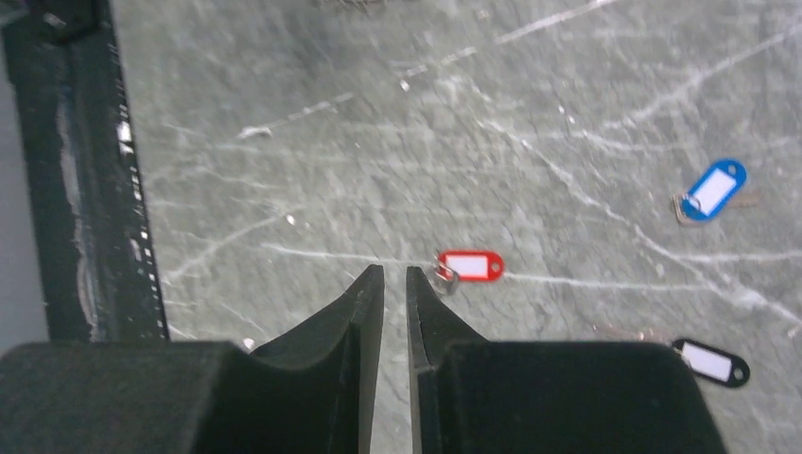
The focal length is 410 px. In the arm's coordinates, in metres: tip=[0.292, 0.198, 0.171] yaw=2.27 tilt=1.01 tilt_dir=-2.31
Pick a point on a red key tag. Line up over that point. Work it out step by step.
Red key tag: pixel (477, 265)
Going straight down, the gripper lands at: (446, 276)
Error right in the picture ~ 0.023 m
Error up in the picture ~ 0.008 m
Picture right, in the arm's axes = (cos(yaw), sin(yaw)) = (cos(2.27), sin(2.27)) = (-0.644, 0.765)
Picture up, in the arm's axes = (-sin(yaw), cos(yaw)) = (-0.765, -0.644)
Move = error right * picture right + error up * picture up = 0.023 * (-0.644, 0.765) + 0.008 * (-0.765, -0.644) = (-0.021, 0.012) m
New position = tip + move = (0.292, 0.198) + (-0.021, 0.012) = (0.271, 0.210) m
Length of the move = sqrt((-0.021)**2 + 0.012**2) = 0.024 m
Lined up to begin with (within 0.02 m)? 0.024 >= 0.02, so no
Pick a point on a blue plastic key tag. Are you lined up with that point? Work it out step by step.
Blue plastic key tag: pixel (723, 180)
Going straight down, the gripper lands at: (446, 276)
Error right in the picture ~ 0.187 m
Error up in the picture ~ 0.064 m
Picture right, in the arm's axes = (cos(yaw), sin(yaw)) = (cos(2.27), sin(2.27)) = (-0.644, 0.765)
Picture up, in the arm's axes = (-sin(yaw), cos(yaw)) = (-0.765, -0.644)
Move = error right * picture right + error up * picture up = 0.187 * (-0.644, 0.765) + 0.064 * (-0.765, -0.644) = (-0.169, 0.102) m
New position = tip + move = (0.292, 0.198) + (-0.169, 0.102) = (0.123, 0.300) m
Length of the move = sqrt((-0.169)**2 + 0.102**2) = 0.197 m
Lined up (within 0.02 m)? 0.197 >= 0.02, so no
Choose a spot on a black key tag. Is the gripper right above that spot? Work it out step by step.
Black key tag: pixel (723, 368)
Going straight down, the gripper lands at: (446, 276)
Error right in the picture ~ 0.179 m
Error up in the picture ~ -0.059 m
Picture right, in the arm's axes = (cos(yaw), sin(yaw)) = (cos(2.27), sin(2.27)) = (-0.644, 0.765)
Picture up, in the arm's axes = (-sin(yaw), cos(yaw)) = (-0.765, -0.644)
Move = error right * picture right + error up * picture up = 0.179 * (-0.644, 0.765) + (-0.059) * (-0.765, -0.644) = (-0.070, 0.175) m
New position = tip + move = (0.292, 0.198) + (-0.070, 0.175) = (0.222, 0.373) m
Length of the move = sqrt((-0.070)**2 + 0.175**2) = 0.188 m
Lined up (within 0.02 m)? 0.188 >= 0.02, so no
